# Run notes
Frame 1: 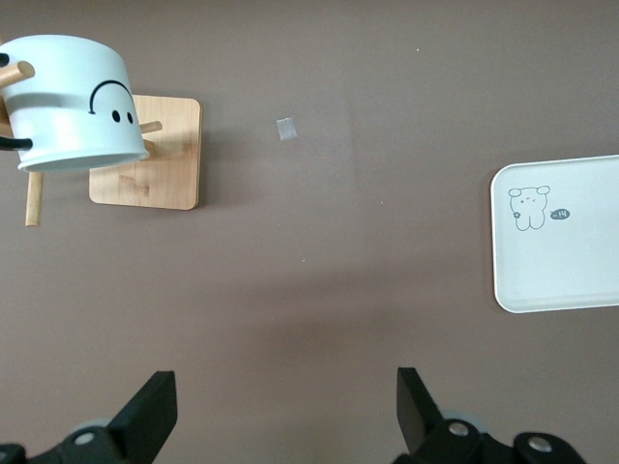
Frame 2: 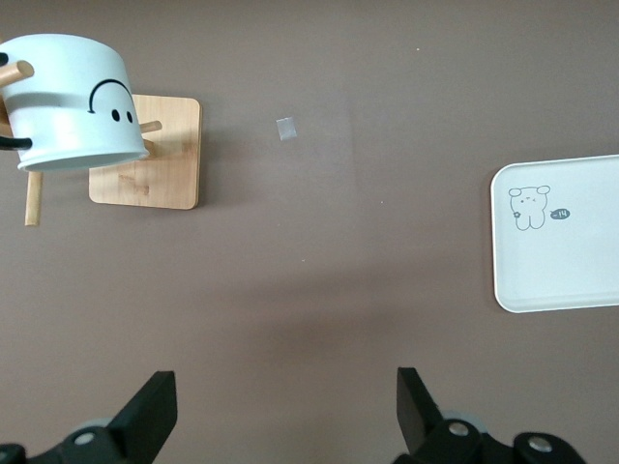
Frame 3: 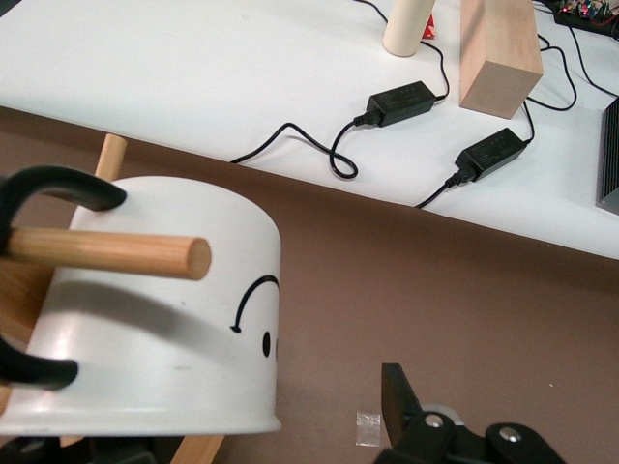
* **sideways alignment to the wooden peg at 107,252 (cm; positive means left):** 3.6
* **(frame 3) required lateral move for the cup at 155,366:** left
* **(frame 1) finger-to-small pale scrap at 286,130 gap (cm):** 43.8
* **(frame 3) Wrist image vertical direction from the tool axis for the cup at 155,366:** up
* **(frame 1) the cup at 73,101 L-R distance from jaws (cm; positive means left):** 16.4
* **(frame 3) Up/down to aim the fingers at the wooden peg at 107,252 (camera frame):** up
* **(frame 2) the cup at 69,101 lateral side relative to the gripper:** left
